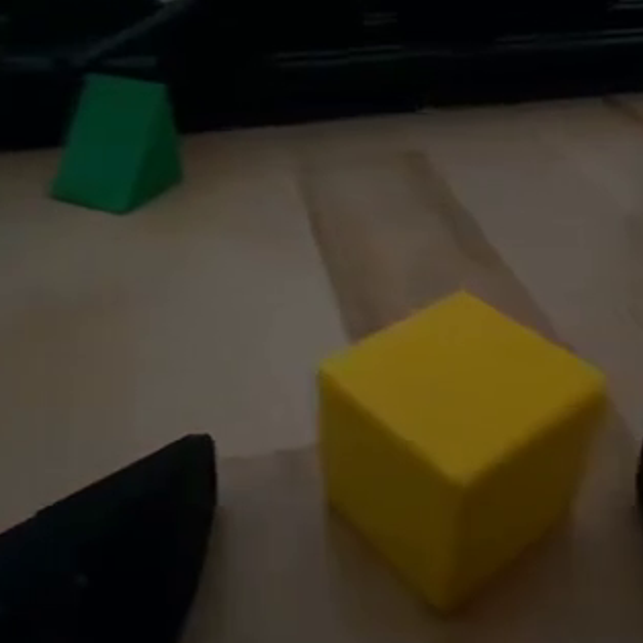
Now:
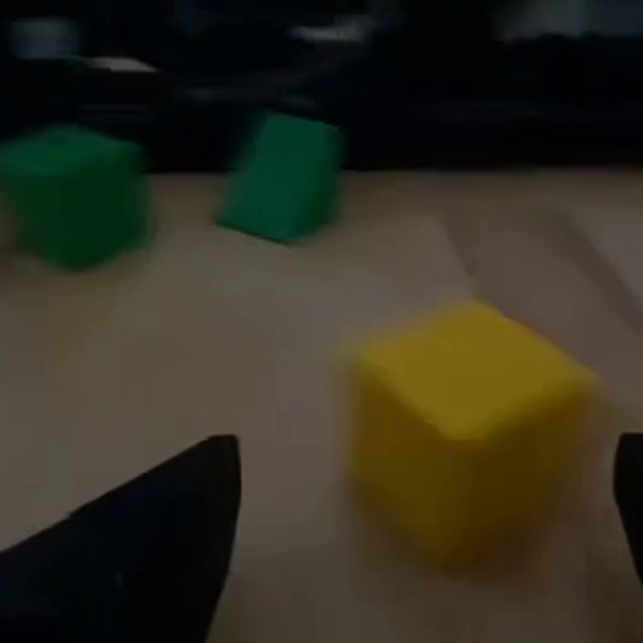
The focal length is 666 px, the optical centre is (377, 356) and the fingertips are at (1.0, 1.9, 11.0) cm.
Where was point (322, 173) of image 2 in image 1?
[161, 136]
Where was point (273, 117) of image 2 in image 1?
[95, 80]
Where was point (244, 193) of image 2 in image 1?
[72, 164]
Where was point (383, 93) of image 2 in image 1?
[219, 46]
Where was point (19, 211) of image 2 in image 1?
out of view
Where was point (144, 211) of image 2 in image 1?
out of view
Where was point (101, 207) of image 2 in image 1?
out of view
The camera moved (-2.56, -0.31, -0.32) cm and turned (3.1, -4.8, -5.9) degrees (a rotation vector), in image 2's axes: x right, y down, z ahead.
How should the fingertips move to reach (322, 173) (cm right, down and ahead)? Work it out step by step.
Same point in image 1: (161, 136)
Lens distortion: small
Corrected for the turn = (161, 136) rotated by (-3.1, 4.8, 5.9) degrees = (245, 162)
Shift in x = 245 - 322 = -77 px
Pixels from centre = 245 - 377 = -132 px
Depth = (focal length * move right - pixels from centre * move ahead) / shift = (666 * (-2.56) - (-132) * (-0.32)) / (-77) = (-1704.96 - 42.24) / (-77) = -1747.2 / (-77) = 22.7 cm
Right of the camera = (x - centre x) * depth / focal length = (322 - 377) * 22.7 / 666 = -1.9 cm
Down from the camera = (y - centre y) * depth / focal length = (173 - 356) * 22.7 / 666 = -6.2 cm
From the fingertips = (right, down, depth) - fingertips = (-1.9, -6.2, 22.7) - (1.0, 1.9, 11.0) = (-2.9, -8.1, 11.7) cm
Between the fingers? no
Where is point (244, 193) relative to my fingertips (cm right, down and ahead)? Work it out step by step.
Same point in image 1: (72, 164)
Lens distortion: small
Corrected for the turn = (72, 164) rotated by (-3.1, 4.8, 5.9) degrees = (159, 182)
Shift in x = 159 - 244 = -85 px
Pixels from centre = 159 - 377 = -218 px
Depth = (focal length * move right - pixels from centre * move ahead) / shift = (666 * (-2.56) - (-218) * (-0.32)) / (-85) = (-1704.96 - 69.76) / (-85) = -1774.72 / (-85) = 20.9 cm
Right of the camera = (x - centre x) * depth / focal length = (244 - 377) * 20.9 / 666 = -4.2 cm
Down from the camera = (y - centre y) * depth / focal length = (193 - 356) * 20.9 / 666 = -5.1 cm
From the fingertips = (right, down, depth) - fingertips = (-4.2, -5.1, 20.9) - (1.0, 1.9, 11.0) = (-5.2, -7.0, 9.9) cm
Between the fingers? no
